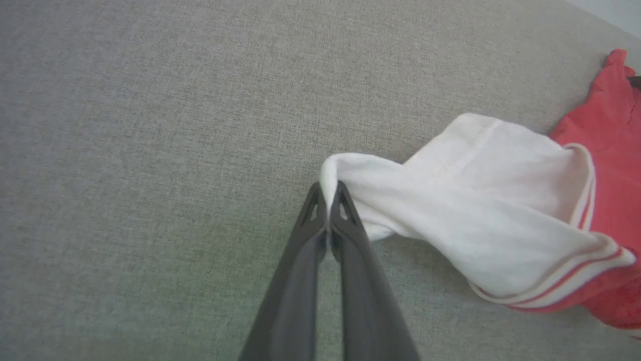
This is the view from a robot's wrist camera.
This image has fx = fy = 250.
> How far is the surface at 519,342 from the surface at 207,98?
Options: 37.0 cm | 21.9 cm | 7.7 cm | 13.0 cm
21.9 cm
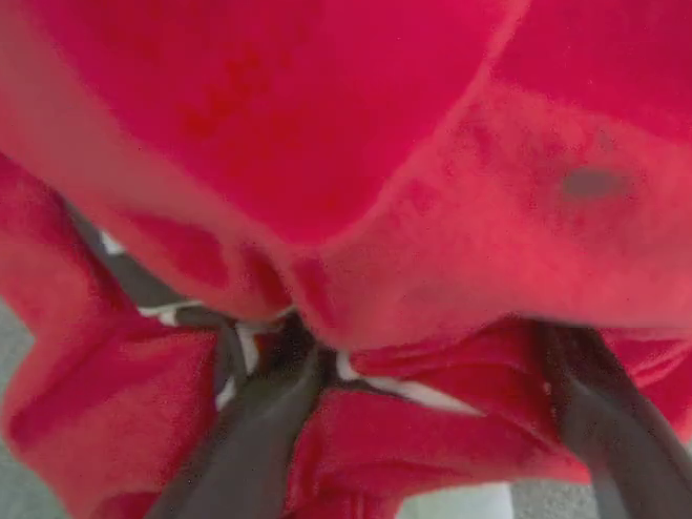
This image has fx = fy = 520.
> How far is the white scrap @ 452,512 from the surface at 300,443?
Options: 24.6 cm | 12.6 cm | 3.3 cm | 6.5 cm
3.3 cm
